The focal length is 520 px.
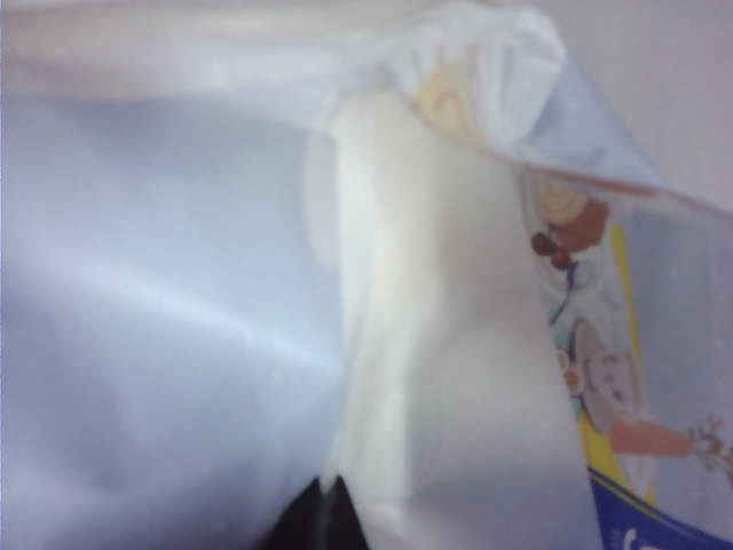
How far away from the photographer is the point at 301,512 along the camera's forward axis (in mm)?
83
